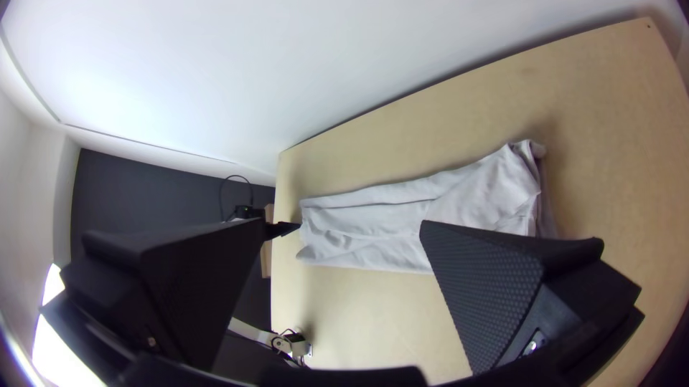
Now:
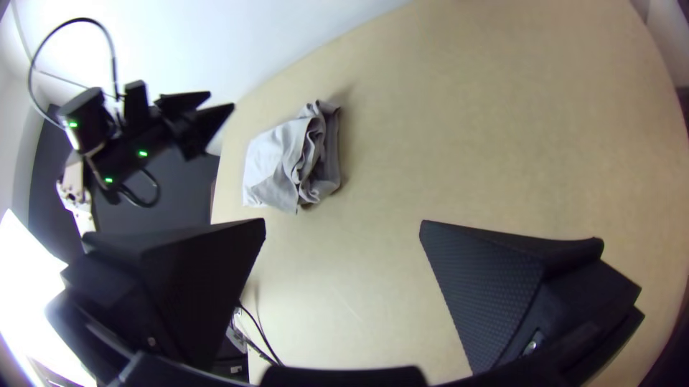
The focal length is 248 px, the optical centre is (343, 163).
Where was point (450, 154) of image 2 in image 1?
hidden
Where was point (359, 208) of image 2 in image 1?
[433, 287]
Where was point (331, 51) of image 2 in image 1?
[390, 117]
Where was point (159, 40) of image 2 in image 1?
[197, 103]
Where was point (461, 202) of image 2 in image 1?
hidden
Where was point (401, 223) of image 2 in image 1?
hidden
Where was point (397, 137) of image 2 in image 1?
hidden
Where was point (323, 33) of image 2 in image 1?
[377, 93]
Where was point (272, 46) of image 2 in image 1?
[323, 106]
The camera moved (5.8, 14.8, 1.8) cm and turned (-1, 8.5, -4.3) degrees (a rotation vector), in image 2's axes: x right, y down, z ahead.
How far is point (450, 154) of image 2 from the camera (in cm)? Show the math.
Match in image 1: hidden, so can't triangulate
Depth by eye ≈ 29.0 cm
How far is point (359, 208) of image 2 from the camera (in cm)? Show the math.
Match in image 1: (433, 287)
Lens distortion: too large to triangulate
Depth by eye ≈ 36.9 cm
